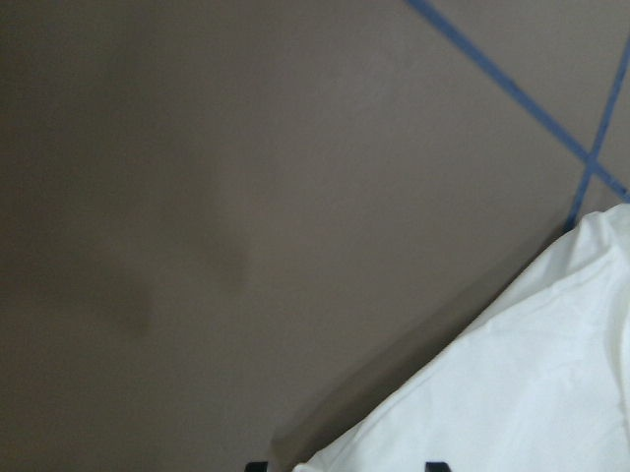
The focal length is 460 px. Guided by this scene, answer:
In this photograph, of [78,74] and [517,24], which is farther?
[517,24]

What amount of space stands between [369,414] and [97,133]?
0.681 ft

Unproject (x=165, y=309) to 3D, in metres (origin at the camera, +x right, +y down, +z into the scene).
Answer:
(-0.069, 0.032, 0.210)

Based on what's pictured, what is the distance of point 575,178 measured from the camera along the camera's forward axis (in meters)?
0.349

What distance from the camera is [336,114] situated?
0.809ft

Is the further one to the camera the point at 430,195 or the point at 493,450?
the point at 493,450

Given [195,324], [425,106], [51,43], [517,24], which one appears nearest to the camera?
[51,43]

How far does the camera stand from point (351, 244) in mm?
257

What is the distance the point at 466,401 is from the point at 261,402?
0.144 metres

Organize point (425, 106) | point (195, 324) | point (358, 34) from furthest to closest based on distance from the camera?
point (425, 106), point (358, 34), point (195, 324)

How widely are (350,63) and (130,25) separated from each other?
11.2cm

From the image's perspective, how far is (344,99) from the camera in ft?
0.814

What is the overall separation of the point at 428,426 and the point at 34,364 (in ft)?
0.727

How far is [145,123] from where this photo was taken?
20.0 centimetres

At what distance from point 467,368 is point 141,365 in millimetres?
204

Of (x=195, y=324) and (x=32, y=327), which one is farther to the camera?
(x=195, y=324)

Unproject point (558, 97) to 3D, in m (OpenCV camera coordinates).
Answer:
(0.179, -0.104, 0.336)

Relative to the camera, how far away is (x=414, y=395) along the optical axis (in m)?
0.282

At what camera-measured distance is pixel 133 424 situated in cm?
20.6

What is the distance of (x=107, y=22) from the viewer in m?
0.191

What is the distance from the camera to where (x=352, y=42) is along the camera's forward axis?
0.818 ft

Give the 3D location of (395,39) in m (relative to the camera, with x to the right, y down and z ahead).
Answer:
(0.046, -0.114, 0.262)

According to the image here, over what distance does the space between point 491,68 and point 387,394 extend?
220mm
